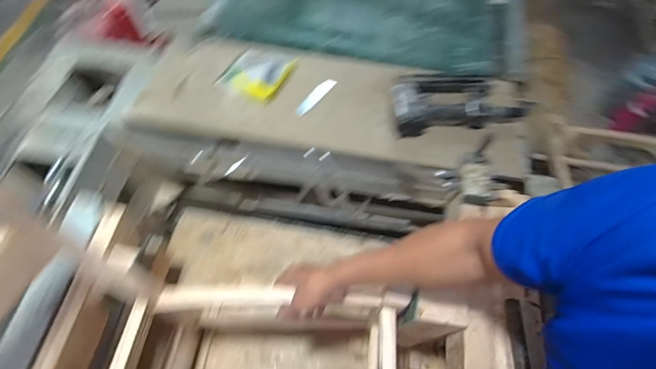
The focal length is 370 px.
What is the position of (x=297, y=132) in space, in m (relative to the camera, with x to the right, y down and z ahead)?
(-0.064, -0.112, 0.798)

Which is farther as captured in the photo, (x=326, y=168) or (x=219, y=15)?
(x=219, y=15)

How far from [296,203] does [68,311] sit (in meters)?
0.642

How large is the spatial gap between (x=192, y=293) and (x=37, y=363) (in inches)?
9.25

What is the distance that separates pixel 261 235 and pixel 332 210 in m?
0.224

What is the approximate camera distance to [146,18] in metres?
1.480

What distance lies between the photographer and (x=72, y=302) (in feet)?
1.919

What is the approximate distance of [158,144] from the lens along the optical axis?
85.4cm

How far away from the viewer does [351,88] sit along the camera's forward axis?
0.845m

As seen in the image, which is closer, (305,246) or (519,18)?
(305,246)

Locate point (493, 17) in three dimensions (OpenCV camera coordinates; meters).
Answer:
(0.531, -0.537, 1.203)

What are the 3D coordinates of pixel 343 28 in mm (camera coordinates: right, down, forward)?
(46, -459, 1101)

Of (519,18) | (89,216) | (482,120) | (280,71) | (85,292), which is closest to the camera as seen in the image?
(85,292)

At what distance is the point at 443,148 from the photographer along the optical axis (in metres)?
0.796

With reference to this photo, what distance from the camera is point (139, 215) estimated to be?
3.121 feet

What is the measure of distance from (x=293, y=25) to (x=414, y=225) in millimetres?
698

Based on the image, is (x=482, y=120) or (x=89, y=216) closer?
(x=89, y=216)

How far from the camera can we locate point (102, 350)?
0.730 m

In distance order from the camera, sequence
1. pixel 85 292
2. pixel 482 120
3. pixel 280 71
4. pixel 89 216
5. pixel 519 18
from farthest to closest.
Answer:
pixel 519 18 → pixel 280 71 → pixel 482 120 → pixel 89 216 → pixel 85 292

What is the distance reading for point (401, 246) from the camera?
0.513m

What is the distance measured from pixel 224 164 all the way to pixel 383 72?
434mm

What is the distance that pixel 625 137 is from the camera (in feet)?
4.169

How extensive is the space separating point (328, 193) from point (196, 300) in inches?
15.51
